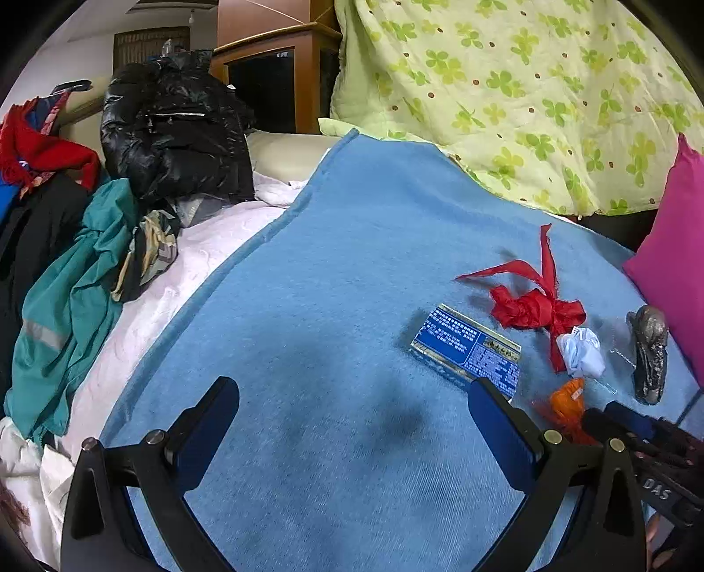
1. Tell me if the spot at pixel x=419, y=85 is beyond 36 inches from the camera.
no
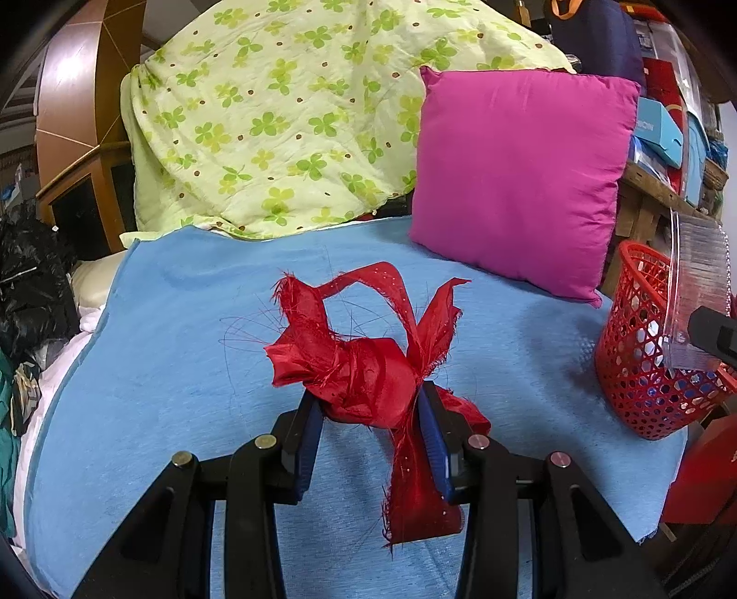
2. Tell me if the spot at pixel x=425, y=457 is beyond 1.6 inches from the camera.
yes
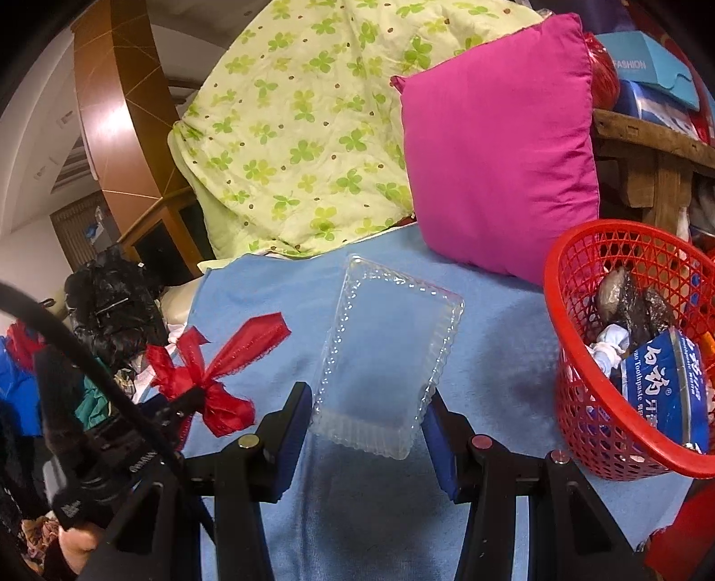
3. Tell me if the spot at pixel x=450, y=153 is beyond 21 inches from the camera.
no
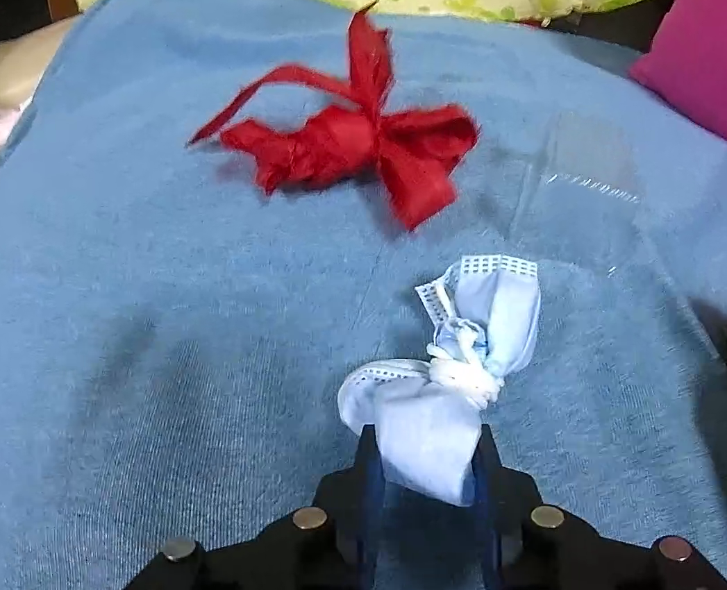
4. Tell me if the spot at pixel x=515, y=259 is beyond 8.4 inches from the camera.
no
